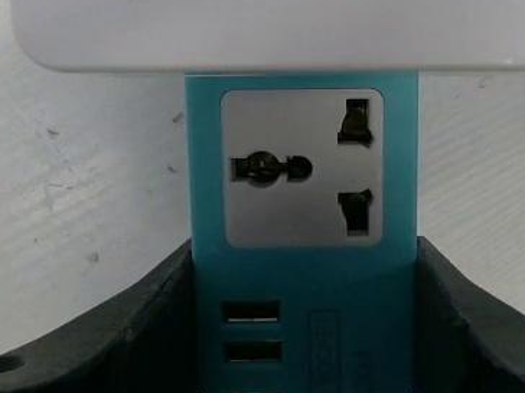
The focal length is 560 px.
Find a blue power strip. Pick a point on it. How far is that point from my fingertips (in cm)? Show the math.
Where the fingertips would meet: pixel (312, 241), depth ≈ 14.8 cm
Blue power strip: pixel (303, 376), depth ≈ 12.1 cm
Forward = object depth − fingertip depth = 12.1 − 14.8 = -2.7 cm
Right of the fingertips ≈ -0.1 cm
Down from the fingertips ≈ 2.5 cm
Total distance = √(forward² + right² + down²) = √((-2.7)² + (-0.1)² + 2.5²) = 3.7 cm
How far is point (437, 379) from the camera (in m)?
0.108
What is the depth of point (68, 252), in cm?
16.4
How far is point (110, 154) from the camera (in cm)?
15.8
